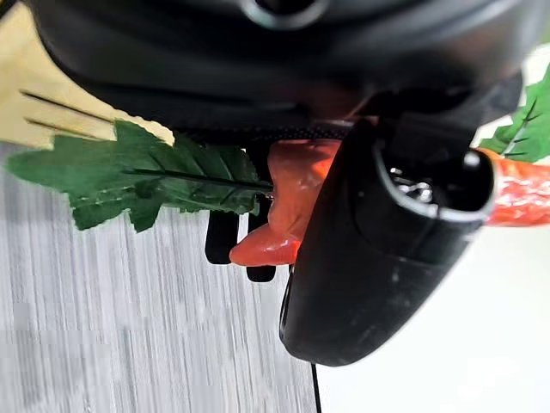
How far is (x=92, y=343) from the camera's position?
2.235 feet

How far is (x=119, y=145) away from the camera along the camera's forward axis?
100 mm

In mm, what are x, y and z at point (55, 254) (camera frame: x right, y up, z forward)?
(-572, -94, 638)

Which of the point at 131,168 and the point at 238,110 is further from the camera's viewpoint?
the point at 131,168

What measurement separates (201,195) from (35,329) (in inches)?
29.68

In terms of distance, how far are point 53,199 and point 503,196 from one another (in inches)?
34.19

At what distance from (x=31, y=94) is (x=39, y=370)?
582 millimetres

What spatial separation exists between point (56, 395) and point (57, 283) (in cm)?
25.5

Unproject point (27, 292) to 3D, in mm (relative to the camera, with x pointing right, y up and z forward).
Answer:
(-586, -173, 579)

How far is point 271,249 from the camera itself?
4.87 inches

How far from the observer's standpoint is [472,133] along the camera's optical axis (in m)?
0.051

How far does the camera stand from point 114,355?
28.55 inches

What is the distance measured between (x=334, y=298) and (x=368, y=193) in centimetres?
2.8

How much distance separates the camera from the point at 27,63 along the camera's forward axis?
0.350 metres

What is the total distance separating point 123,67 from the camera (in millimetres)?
46

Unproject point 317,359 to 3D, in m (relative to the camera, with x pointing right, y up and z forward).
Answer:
(0.009, -0.043, 0.078)

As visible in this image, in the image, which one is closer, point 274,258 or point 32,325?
point 274,258

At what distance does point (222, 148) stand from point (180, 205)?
0.110 ft

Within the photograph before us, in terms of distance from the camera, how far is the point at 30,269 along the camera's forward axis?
59.0cm

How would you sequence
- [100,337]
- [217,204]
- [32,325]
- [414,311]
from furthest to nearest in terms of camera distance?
[100,337] > [32,325] > [217,204] > [414,311]

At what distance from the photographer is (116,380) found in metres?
0.717

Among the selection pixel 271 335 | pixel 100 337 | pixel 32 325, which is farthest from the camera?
pixel 271 335
